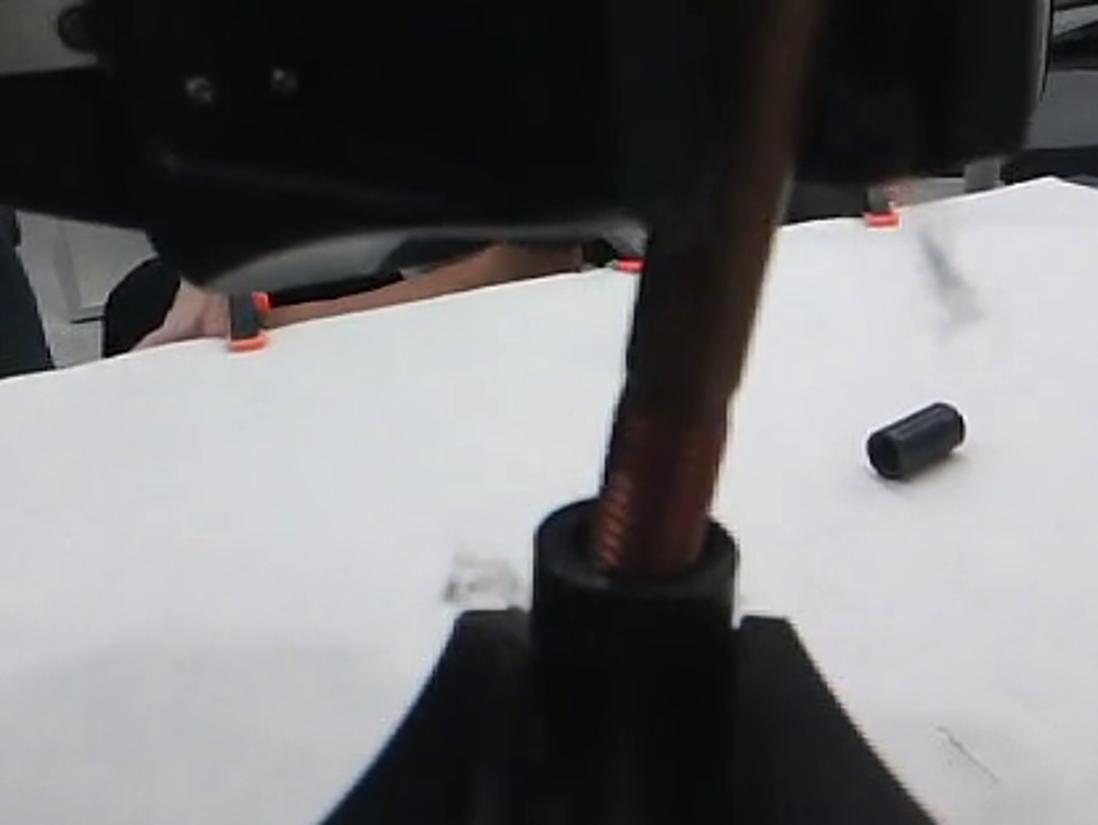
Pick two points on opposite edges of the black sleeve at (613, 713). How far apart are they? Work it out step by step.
Real span ≈ 1.6 cm
Opposite edges: (524, 705), (730, 724)
Span in the image = √((730 − 524)² + (724 − 705)²) = 207 px
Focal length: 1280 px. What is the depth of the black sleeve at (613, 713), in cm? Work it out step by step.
Distance from the camera = focal length × real span / span in the image = 1280 × 1.6 / 207 = 9.9 cm
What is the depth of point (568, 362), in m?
0.557
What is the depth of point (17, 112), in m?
0.120
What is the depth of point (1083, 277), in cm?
61.0
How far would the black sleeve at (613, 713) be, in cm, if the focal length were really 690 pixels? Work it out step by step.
Distance from the camera = focal length × real span / span in the image = 690 × 1.6 / 207 = 5.3 cm
